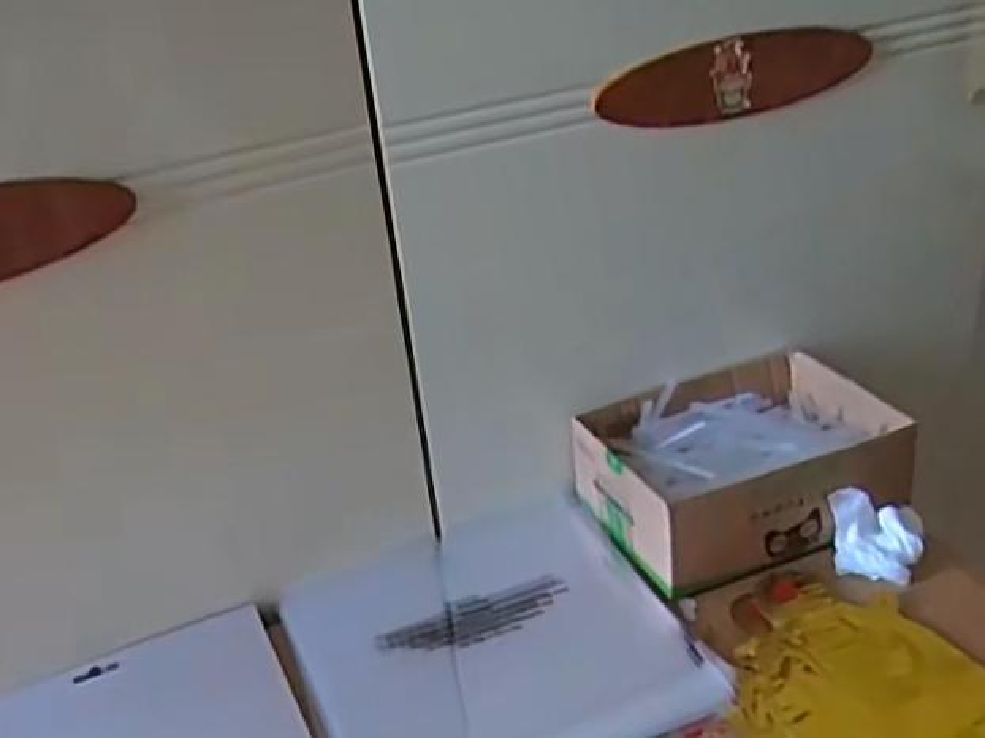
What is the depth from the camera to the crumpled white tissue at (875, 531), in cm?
62.1
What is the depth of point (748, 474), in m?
0.641
